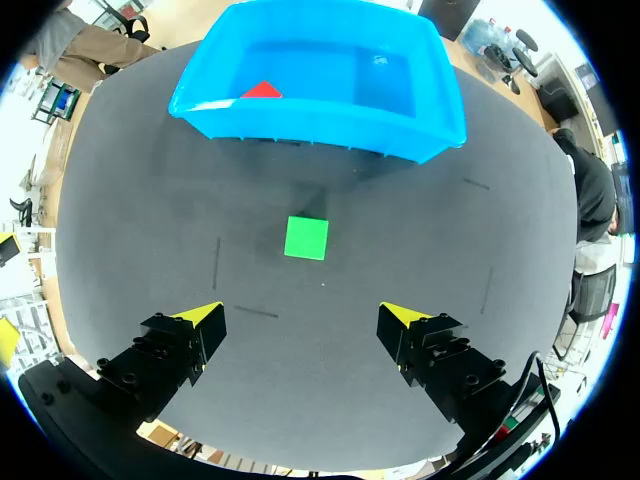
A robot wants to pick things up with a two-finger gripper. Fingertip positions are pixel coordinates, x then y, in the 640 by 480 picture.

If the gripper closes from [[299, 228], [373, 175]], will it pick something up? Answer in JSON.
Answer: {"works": false, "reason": "finger_hits_object"}

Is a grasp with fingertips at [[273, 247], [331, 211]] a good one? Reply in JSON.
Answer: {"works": true}

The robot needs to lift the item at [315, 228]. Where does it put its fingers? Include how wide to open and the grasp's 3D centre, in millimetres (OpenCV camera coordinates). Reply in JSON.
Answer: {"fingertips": [[277, 233], [338, 241]], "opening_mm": 52, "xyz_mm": [-1, 4, 177]}

